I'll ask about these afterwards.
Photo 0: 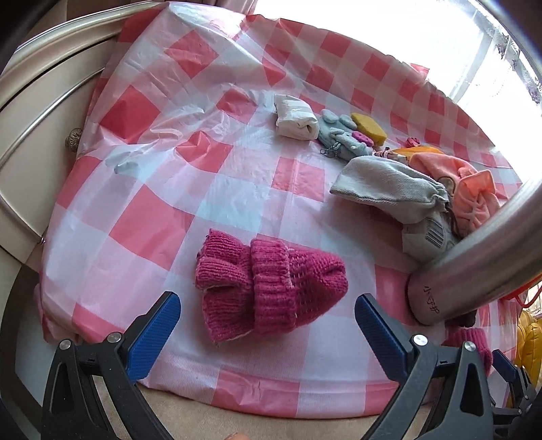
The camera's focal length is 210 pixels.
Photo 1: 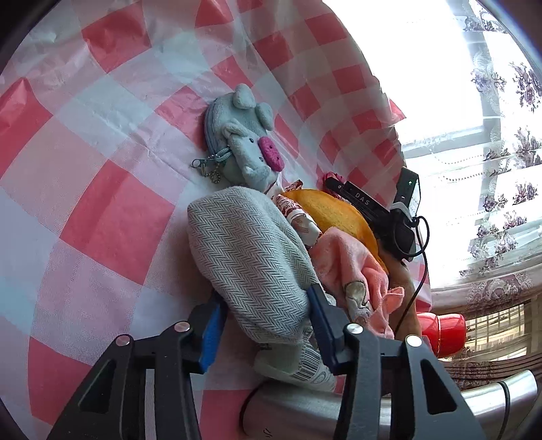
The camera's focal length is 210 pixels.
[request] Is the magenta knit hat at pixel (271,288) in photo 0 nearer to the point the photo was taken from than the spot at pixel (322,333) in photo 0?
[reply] yes
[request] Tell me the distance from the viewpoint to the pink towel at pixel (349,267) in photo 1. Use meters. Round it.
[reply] 0.14
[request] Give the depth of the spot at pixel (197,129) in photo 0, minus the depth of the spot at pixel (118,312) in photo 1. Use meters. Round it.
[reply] 0.14
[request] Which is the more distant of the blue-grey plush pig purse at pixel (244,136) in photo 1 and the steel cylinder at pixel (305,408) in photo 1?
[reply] blue-grey plush pig purse
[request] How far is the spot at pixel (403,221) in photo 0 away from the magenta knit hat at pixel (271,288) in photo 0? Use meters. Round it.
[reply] 0.15
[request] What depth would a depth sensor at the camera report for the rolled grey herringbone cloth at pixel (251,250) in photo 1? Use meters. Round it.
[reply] 0.10
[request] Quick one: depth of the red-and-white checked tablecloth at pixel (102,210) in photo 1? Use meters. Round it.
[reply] 0.09
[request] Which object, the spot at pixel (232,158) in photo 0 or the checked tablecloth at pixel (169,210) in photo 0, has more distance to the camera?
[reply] spot at pixel (232,158) in photo 0
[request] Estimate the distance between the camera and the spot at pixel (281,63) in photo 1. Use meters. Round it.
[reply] 0.25
